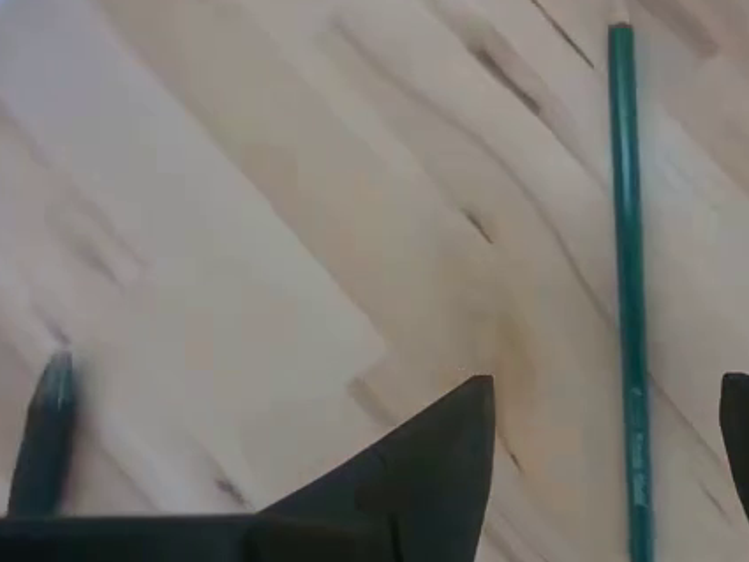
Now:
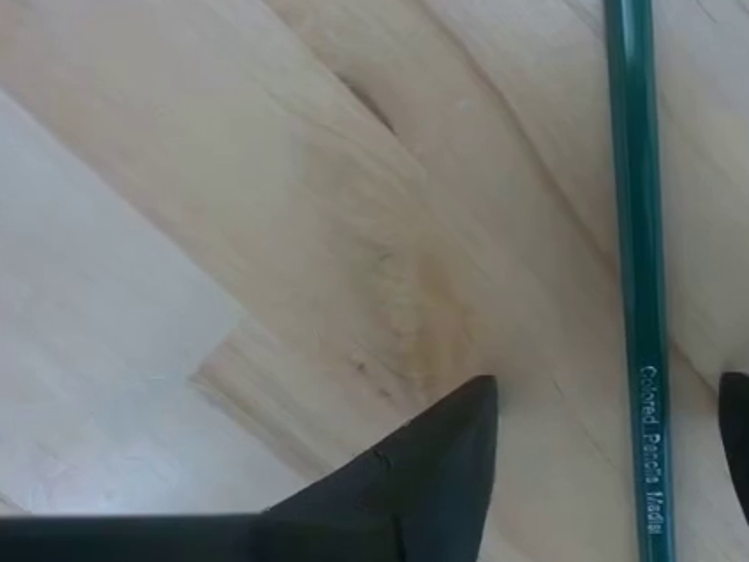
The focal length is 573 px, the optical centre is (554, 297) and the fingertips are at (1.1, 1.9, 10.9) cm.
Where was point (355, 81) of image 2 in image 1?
[470, 213]
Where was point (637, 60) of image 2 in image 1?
[631, 214]
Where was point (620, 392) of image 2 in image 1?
[615, 406]
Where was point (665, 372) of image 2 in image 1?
[646, 393]
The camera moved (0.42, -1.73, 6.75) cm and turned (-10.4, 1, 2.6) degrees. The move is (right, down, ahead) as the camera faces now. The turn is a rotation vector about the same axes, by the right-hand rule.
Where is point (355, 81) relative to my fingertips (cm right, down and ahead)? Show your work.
In image 1: (470, 213)
Lens distortion: small
Without the rotation = (470, 213) rotated by (10.4, -1, -2.6) degrees = (449, 107)
Disparity in x = 449 - 355 = 94 px
Pixels from centre = 449 - 554 = -105 px
Depth = (focal length · move right - pixels from centre · move ahead) / disparity = (573 · 0.42 - (-105) · 6.75) / 94 = (240.66 - (-708.75)) / 94 = 949.41 / 94 = 10.1 cm
Right of the camera = (x - centre x) · depth / focal length = (355 - 554) · 10.1 / 573 = -3.5 cm
Down from the camera = (y - centre y) · depth / focal length = (81 - 297) · 10.1 / 573 = -3.8 cm
Offset = (right, down, depth) - fingertips = (-3.5, -3.8, 10.1) - (1.1, 1.9, 10.9) = (-4.6, -5.7, -0.8) cm
If I closed now, would that point be between the fingertips? no
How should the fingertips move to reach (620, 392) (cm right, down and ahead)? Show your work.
In image 1: (615, 406)
Lens distortion: small
Without the rotation = (615, 406) rotated by (10.4, -1, -2.6) degrees = (606, 298)
Disparity in y = 298 - 392 = -94 px
Pixels from centre = 298 - 297 = 1 px
Depth = (focal length · move down - pixels from centre · move ahead) / disparity = (573 · (-1.73) - 1 · 6.75) / (-94) = (-991.29 - 6.75) / (-94) = -998.04 / (-94) = 10.6 cm
Right of the camera = (x - centre x) · depth / focal length = (620 - 554) · 10.6 / 573 = 1.2 cm
Down from the camera = (y - centre y) · depth / focal length = (392 - 297) · 10.6 / 573 = 1.8 cm
Offset = (right, down, depth) - fingertips = (1.2, 1.8, 10.6) - (1.1, 1.9, 10.9) = (0.1, -0.1, -0.3) cm
If I closed now, would that point be between the fingertips? yes
